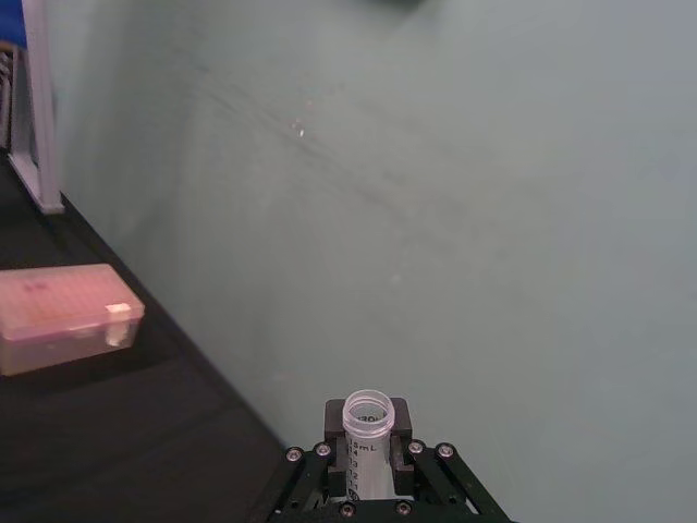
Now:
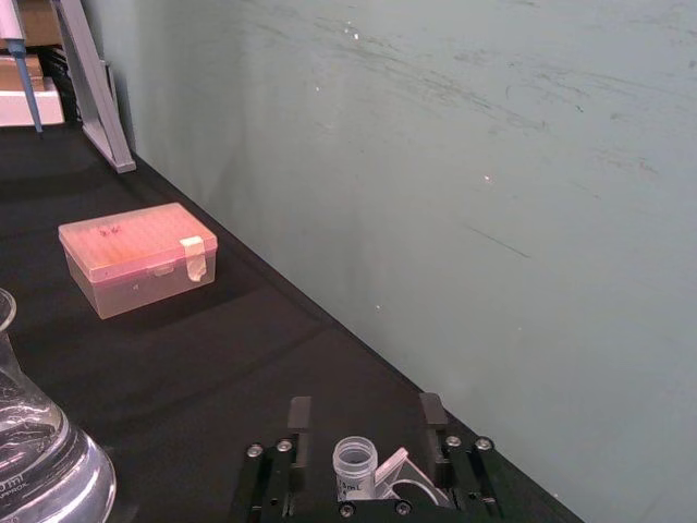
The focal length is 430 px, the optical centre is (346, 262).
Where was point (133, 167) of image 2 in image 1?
[61, 210]
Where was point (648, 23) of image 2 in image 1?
[527, 189]
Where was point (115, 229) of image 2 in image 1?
[40, 285]
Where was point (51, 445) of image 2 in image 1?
out of view
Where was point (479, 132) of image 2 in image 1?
[395, 239]
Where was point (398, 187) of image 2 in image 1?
[317, 271]
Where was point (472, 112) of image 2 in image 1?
[391, 221]
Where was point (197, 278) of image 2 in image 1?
[115, 343]
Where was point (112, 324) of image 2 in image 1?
[17, 382]
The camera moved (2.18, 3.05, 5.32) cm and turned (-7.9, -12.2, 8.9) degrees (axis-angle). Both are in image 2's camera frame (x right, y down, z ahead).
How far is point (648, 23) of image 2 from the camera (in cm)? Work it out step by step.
Same point in image 1: (527, 189)
Lens distortion: small
Corrected for the turn = (527, 189) rotated by (7.9, 12.2, -8.9) degrees = (636, 73)
Disparity in y = 73 - 23 = 50 px
Pixels from centre = 73 - 262 = -189 px
Depth = (focal length * move down - pixels from centre * move ahead) / disparity = (430 * 3.05 - (-189) * 5.32) / 50 = (1311.5 - (-1005.48)) / 50 = 2316.98 / 50 = 46.3 cm
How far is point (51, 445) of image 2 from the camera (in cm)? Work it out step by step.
Same point in image 1: out of view, so can't triangulate
Depth by eye ~ 20.6 cm
